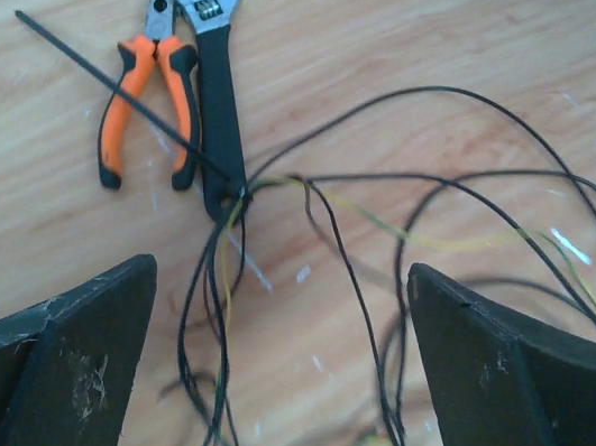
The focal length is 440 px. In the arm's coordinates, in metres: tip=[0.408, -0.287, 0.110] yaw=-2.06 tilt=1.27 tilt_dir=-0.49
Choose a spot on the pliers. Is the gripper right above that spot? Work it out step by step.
Pliers: pixel (158, 45)
Spot straight below the gripper: (278, 314)
Error right in the image ~ -0.075 m
Error up in the image ~ 0.152 m
Image right, in the arm's axes = (cos(yaw), sin(yaw)) = (cos(-2.06), sin(-2.06)) = (-0.470, -0.883)
Image up, in the arm's axes = (-sin(yaw), cos(yaw)) = (0.883, -0.470)
Move = error right * image right + error up * image up = -0.075 * (-0.470, -0.883) + 0.152 * (0.883, -0.470) = (0.169, -0.005) m
New position = tip + move = (0.408, -0.287) + (0.169, -0.005) = (0.577, -0.292) m
Distance to move = sqrt(0.169**2 + (-0.005)**2) = 0.169 m
Lined up (within 0.02 m)? 0.169 >= 0.02, so no
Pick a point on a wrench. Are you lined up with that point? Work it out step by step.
Wrench: pixel (209, 6)
Spot straight below the gripper: (278, 314)
Error right in the image ~ -0.050 m
Error up in the image ~ 0.194 m
Image right, in the arm's axes = (cos(yaw), sin(yaw)) = (cos(-2.06), sin(-2.06)) = (-0.470, -0.883)
Image up, in the arm's axes = (-sin(yaw), cos(yaw)) = (0.883, -0.470)
Move = error right * image right + error up * image up = -0.050 * (-0.470, -0.883) + 0.194 * (0.883, -0.470) = (0.195, -0.047) m
New position = tip + move = (0.408, -0.287) + (0.195, -0.047) = (0.603, -0.334) m
Distance to move = sqrt(0.195**2 + (-0.047)**2) = 0.201 m
Lined up (within 0.02 m)? 0.201 >= 0.02, so no
